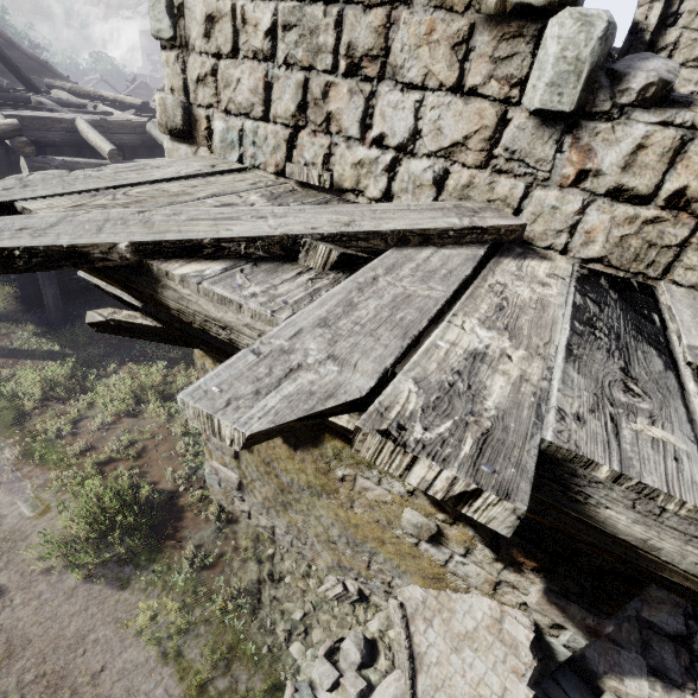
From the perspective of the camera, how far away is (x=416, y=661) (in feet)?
16.8

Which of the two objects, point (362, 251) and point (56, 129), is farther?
point (56, 129)

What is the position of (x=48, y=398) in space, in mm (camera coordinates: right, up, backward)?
(-7953, -1307, -9820)

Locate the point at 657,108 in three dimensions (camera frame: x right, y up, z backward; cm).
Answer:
(177, 138, -224)

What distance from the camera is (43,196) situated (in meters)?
2.32

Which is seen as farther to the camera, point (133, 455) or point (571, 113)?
point (133, 455)

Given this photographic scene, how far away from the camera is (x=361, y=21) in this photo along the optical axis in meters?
2.71

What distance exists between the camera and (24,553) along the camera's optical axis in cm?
611

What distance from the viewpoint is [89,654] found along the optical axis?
5252 millimetres

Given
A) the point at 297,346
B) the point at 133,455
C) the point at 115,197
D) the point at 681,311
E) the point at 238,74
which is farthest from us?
the point at 133,455

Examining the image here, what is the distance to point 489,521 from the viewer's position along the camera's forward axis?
983mm

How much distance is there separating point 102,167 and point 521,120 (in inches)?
121

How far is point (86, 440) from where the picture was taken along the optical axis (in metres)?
8.59

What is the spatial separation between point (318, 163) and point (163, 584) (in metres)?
6.81

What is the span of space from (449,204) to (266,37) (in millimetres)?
2082

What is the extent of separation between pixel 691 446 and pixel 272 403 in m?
1.36

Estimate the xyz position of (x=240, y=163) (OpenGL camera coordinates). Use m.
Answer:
(-1.07, 1.83, -3.73)

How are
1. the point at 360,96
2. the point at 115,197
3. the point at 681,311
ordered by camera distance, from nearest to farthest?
the point at 681,311
the point at 115,197
the point at 360,96

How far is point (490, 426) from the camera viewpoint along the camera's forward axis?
1.16 metres

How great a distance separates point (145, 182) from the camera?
285cm

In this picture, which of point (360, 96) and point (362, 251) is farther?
point (360, 96)

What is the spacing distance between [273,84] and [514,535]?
4.96 m

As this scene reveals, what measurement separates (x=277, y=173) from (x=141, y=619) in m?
6.56
